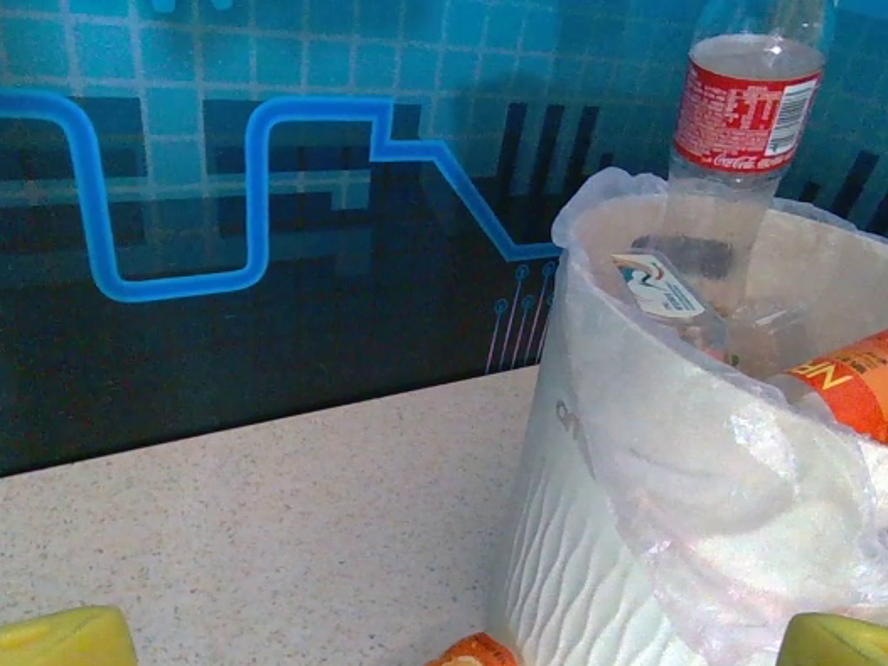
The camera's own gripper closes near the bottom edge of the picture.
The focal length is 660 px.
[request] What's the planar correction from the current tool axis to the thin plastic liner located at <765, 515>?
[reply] 0.115 m right; 0.073 m down
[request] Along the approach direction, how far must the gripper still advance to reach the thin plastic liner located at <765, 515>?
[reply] 0.131 m
